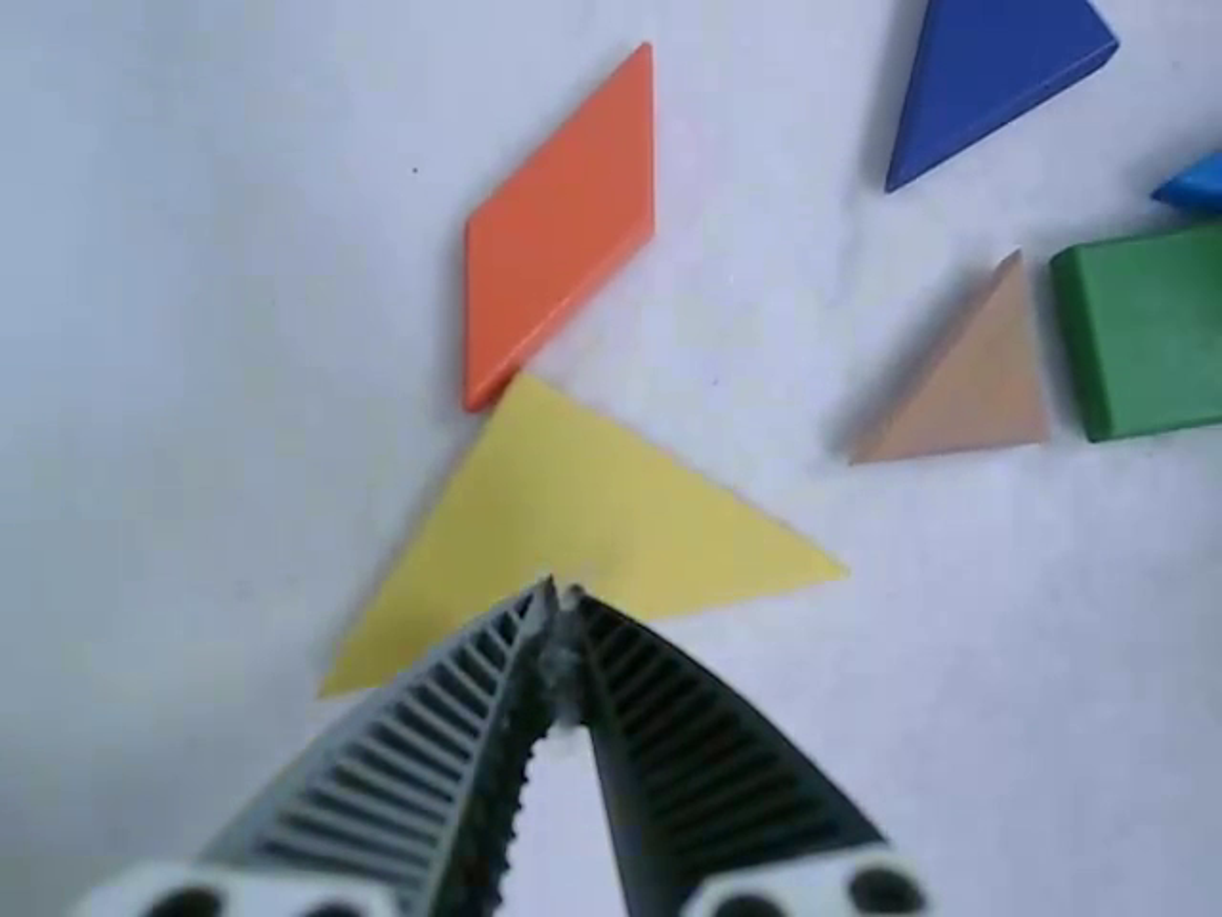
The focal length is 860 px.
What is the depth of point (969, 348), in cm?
14.8
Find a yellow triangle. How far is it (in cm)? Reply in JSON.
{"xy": [573, 533], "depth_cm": 14.7}
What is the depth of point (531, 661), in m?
0.11
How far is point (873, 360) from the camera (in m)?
0.16
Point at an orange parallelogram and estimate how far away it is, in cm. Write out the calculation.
Pixel: (566, 218)
Endpoints: (507, 177), (610, 277)
Size in the image = sqrt((610 - 507)^2 + (277 - 177)^2) = 144 px
Actual size ≈ 2.6 cm
Depth = focal length * actual size / size in the image = 860 * 2.6 / 144 = 15.5 cm
